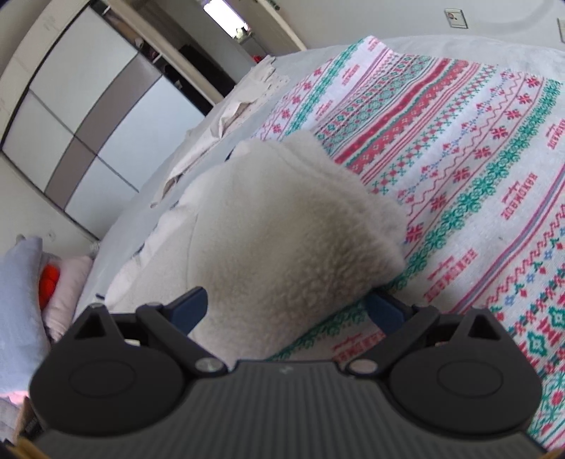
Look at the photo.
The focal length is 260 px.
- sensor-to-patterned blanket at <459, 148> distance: 15.8 centimeters
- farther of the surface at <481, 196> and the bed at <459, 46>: the bed at <459, 46>
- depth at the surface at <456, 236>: 12.8 centimeters
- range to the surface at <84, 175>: 169.3 centimeters
